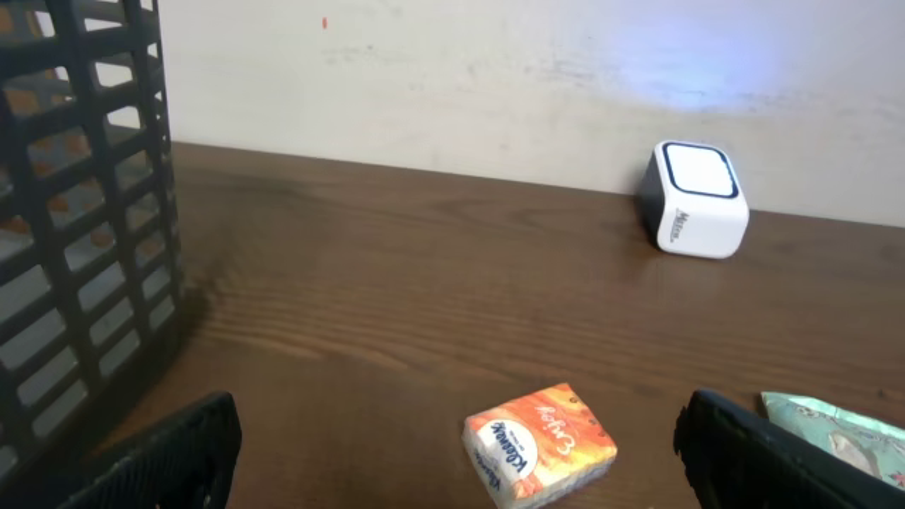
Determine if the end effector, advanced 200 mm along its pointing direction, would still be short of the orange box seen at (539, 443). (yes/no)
No.

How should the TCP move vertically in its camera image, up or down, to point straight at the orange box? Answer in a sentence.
To line up on the orange box, the camera view shows the gripper should go down.

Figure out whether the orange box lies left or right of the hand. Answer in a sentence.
In this image, the orange box sits on the gripper's right.

